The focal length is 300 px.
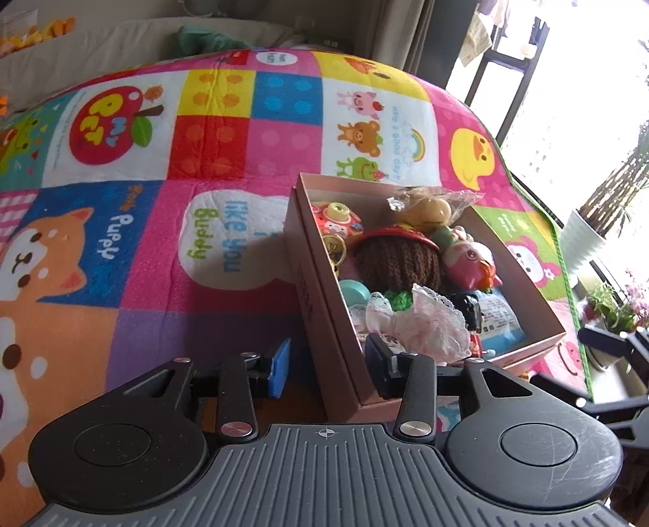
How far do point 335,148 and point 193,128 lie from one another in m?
0.194

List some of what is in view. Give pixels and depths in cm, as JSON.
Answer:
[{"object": "white planter", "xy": [580, 247], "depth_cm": 124.4}, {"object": "pink cardboard box", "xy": [309, 284], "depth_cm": 20.7}, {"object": "colourful play mat", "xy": [122, 243], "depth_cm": 23.6}]

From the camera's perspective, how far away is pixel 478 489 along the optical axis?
0.039 meters

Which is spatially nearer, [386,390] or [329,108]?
[386,390]

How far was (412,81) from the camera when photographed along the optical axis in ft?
1.570

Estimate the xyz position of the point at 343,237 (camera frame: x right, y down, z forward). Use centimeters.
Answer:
(1.5, -2.4, 24.3)

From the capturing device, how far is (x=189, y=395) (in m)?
0.075

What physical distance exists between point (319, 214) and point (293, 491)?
0.229 metres

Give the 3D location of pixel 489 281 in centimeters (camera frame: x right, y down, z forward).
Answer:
(13.3, 1.1, 21.9)

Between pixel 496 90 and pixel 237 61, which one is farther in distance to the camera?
pixel 496 90

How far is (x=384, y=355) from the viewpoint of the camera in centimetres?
11.0

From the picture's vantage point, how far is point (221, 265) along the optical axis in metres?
0.251

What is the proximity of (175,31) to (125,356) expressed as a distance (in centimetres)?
106.1

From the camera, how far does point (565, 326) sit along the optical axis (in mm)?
312

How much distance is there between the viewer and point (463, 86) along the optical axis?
264.5 centimetres

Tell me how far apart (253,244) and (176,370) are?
0.205m

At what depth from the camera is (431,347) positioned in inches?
6.17

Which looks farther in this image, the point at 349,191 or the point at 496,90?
the point at 496,90
